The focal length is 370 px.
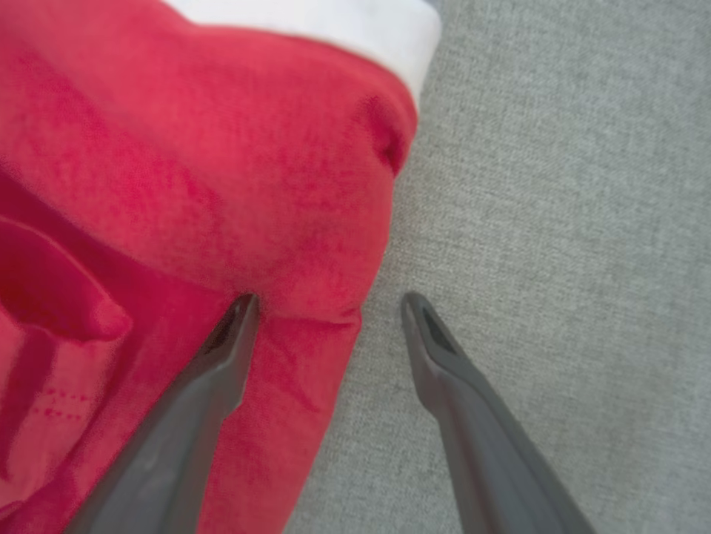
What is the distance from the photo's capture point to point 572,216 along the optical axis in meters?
0.101

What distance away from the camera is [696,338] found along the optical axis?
10.2 centimetres

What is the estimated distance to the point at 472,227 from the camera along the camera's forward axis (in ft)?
0.331

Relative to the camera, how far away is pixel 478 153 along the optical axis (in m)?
0.101

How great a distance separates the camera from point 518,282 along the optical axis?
0.332 ft

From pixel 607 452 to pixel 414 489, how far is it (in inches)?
2.19

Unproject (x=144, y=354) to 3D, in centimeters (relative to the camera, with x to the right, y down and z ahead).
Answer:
(-5.7, 2.4, 9.6)

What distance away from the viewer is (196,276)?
0.094 metres

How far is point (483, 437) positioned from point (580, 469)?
2.51 inches

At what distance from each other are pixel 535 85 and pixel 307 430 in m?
0.114

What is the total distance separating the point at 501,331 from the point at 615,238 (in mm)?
41

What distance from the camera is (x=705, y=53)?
0.343ft

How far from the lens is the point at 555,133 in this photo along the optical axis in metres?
0.101

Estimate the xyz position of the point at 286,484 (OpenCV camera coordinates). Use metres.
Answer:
(-0.019, 0.061, 0.101)
